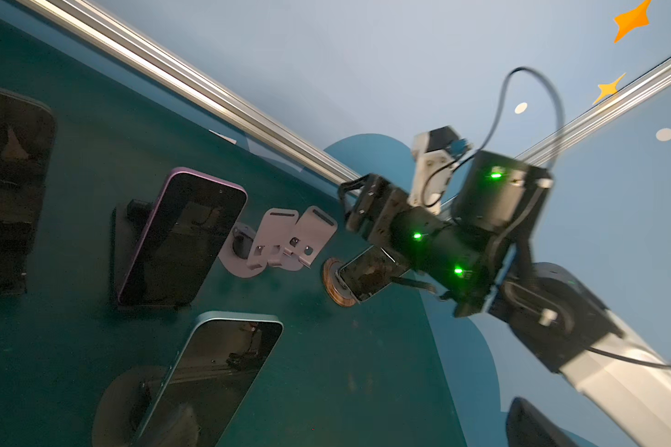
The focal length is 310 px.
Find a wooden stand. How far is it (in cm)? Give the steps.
Position in the image: (333, 286)
Opposite edges: (327, 260), (346, 307)
Span in pixels = sqrt((346 - 327)^2 + (307 - 260)^2) = 51 px
Actual span ≈ 8.6 cm
Distance = focal length * actual span / span in pixels = 310 * 8.6 / 51 = 52.3 cm
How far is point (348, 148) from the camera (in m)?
0.609
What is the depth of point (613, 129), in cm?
64.8
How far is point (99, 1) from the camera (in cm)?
35.9
